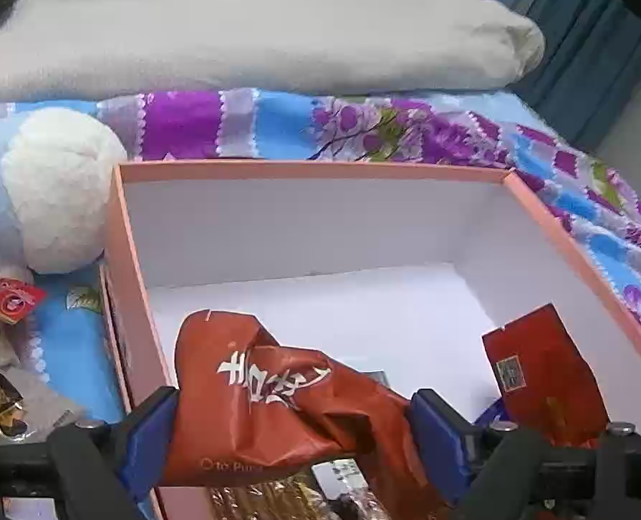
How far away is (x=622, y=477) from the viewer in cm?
7.4

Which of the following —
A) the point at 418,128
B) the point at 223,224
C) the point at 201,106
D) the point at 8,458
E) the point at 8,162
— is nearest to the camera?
the point at 8,458

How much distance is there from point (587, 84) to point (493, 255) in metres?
2.055

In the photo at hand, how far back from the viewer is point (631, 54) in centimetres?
189.0

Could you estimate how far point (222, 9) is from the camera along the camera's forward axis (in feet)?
2.022

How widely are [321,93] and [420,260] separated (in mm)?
254

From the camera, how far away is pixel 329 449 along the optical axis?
133 millimetres

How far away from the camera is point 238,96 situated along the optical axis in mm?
493

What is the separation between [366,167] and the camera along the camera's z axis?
0.372 metres

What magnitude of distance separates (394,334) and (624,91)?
2203 millimetres

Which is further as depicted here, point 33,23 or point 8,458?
point 33,23

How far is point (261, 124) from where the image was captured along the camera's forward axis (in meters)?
0.509

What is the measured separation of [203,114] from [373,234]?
19.2cm

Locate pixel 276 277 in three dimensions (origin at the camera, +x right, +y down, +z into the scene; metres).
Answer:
(-0.034, 0.014, 0.424)

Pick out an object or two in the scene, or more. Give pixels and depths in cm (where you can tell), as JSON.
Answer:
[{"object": "dark red packet", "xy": [541, 377]}, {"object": "box", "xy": [606, 299], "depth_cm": 37.6}, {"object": "patterned bedspread", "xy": [369, 124], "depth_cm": 56.3}, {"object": "crumpled red-brown snack bag", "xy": [276, 403], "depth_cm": 13.9}]

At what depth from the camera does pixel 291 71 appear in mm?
581

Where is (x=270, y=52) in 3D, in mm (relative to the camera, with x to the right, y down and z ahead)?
(-55, -233, 571)

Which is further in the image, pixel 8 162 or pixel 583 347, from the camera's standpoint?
pixel 583 347
